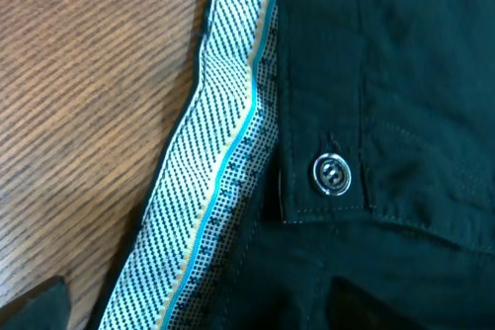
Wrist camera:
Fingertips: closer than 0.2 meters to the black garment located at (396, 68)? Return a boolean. True
